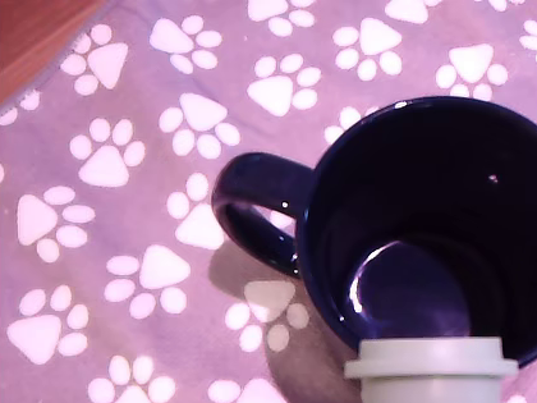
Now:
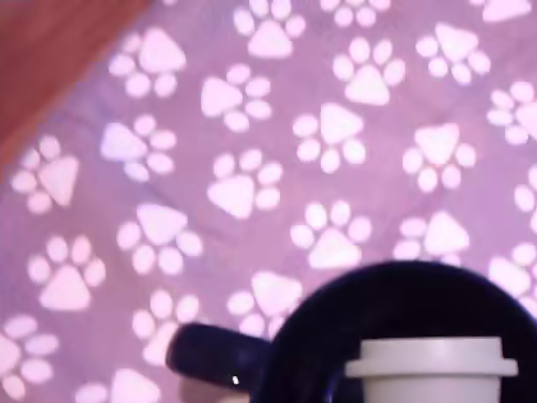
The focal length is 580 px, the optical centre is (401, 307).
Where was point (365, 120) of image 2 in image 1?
[403, 36]
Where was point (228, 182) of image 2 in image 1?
[268, 81]
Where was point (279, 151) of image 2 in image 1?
[319, 57]
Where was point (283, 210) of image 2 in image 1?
[319, 111]
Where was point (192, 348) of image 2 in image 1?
[243, 174]
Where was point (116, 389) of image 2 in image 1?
[148, 262]
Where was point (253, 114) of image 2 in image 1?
[297, 22]
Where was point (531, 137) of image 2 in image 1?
out of view
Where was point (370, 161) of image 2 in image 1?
[405, 74]
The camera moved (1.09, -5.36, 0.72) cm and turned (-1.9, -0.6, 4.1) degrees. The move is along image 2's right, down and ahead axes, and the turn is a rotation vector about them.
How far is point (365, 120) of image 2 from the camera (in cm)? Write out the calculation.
Same point in image 1: (403, 36)
Lens distortion: small
Without the rotation = (403, 36) rotated by (1.9, 0.6, -4.1) degrees = (389, 13)
Disparity in y = 13 - 120 = -107 px
Pixels from centre = 13 - 307 = -294 px
Depth = (focal length × move down - pixels from centre × move ahead) / disparity = (580 × (-5.36) - (-294) × 0.72) / (-107) = (-3108.8 - (-211.68)) / (-107) = -2897.12 / (-107) = 27.1 cm
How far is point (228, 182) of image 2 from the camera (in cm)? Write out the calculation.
Same point in image 1: (268, 81)
Lens distortion: small
Without the rotation = (268, 81) rotated by (1.9, 0.6, -4.1) degrees = (256, 69)
Disparity in y = 69 - 182 = -113 px
Pixels from centre = 69 - 307 = -238 px
Depth = (focal length × move down - pixels from centre × move ahead) / disparity = (580 × (-5.36) - (-238) × 0.72) / (-113) = (-3108.8 - (-171.36)) / (-113) = -2937.44 / (-113) = 26.0 cm
